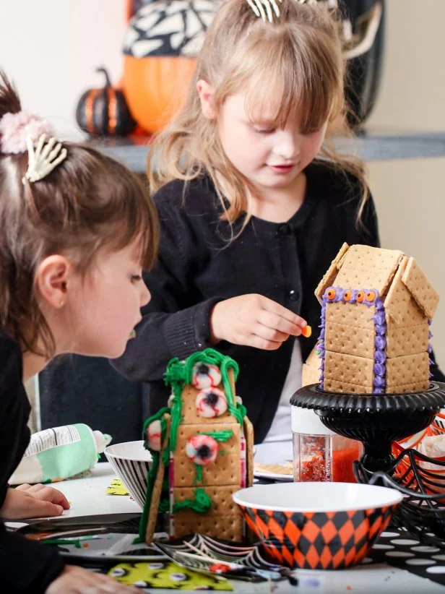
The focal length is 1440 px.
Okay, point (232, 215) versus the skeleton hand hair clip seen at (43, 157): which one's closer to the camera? The skeleton hand hair clip seen at (43, 157).
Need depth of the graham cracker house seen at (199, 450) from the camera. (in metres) Roughly 1.34 m.
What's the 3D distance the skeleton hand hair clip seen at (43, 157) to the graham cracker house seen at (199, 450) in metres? Roughly 0.32 m.
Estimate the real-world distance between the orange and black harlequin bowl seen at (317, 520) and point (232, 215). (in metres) Roughly 0.86 m.
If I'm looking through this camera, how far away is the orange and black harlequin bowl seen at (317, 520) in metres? Roughly 1.24 m.
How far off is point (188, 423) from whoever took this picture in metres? Roughly 1.35 m.
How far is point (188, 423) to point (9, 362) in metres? Roughly 0.18 m.
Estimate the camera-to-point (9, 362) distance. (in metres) Roughly 1.30 m.
